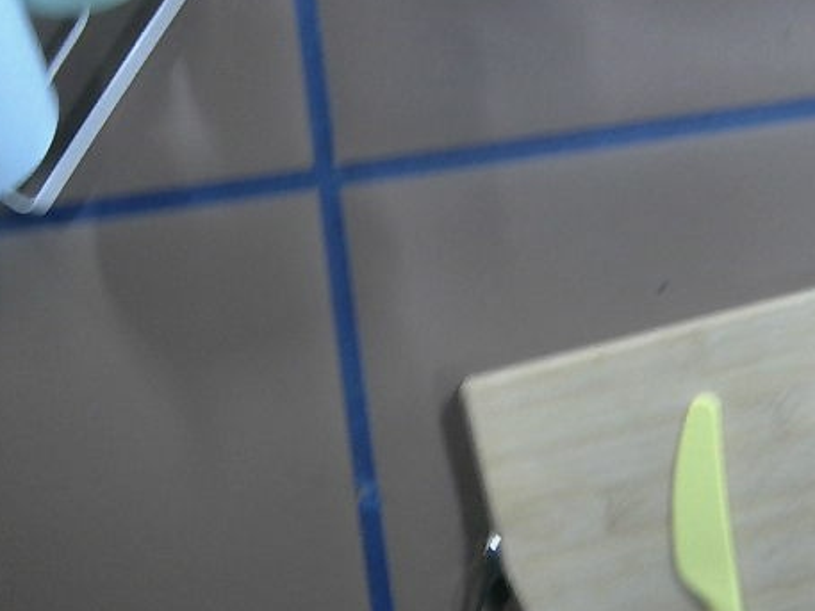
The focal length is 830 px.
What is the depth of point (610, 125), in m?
0.356
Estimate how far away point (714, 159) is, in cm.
35.5
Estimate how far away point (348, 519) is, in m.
0.344
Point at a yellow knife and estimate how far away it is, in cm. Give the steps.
Pixel: (701, 528)
Opposite edges: (674, 555), (734, 547)
Span in the image = sqrt((734 - 674)^2 + (555 - 547)^2) = 61 px
True span: about 2.4 cm
Distance from the camera = focal length * true span / span in the image = 830 * 2.4 / 61 = 32.7 cm
